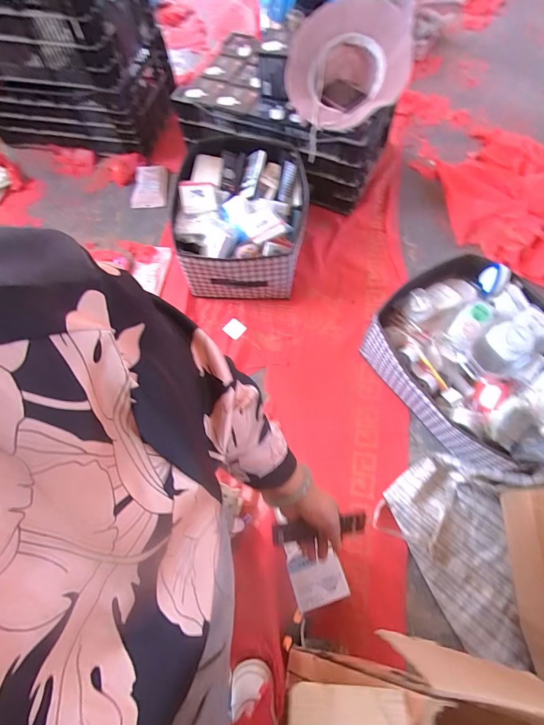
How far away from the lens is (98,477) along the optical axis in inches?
6.19

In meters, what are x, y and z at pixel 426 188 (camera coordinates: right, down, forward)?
(0.497, -0.561, 1.116)

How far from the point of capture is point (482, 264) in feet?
2.706

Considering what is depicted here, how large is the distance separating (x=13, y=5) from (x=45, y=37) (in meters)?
0.112

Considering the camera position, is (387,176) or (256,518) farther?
(387,176)

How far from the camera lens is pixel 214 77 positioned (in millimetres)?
1105

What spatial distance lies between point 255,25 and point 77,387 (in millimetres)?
2423

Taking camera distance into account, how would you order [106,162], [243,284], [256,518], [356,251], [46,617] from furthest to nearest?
[106,162] > [356,251] > [243,284] > [256,518] > [46,617]

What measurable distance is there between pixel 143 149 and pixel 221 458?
1415 millimetres

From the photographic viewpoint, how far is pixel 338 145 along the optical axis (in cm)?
93.0

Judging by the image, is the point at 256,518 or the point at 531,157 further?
the point at 531,157

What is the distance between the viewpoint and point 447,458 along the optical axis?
73.5 centimetres

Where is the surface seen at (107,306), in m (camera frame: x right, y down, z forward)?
(-0.079, -0.027, 0.168)

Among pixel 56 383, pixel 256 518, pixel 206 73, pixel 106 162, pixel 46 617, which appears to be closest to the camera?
pixel 56 383

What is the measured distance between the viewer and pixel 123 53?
130.0 cm

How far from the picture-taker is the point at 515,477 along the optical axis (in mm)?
663

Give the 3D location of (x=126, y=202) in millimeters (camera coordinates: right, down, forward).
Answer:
(-551, -607, 1312)

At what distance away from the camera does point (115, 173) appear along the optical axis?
1328 mm

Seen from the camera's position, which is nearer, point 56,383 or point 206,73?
point 56,383

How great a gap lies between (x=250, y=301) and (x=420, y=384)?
518 mm

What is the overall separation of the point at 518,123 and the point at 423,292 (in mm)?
1116

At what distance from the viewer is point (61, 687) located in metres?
0.172

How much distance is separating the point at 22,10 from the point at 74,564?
1614mm
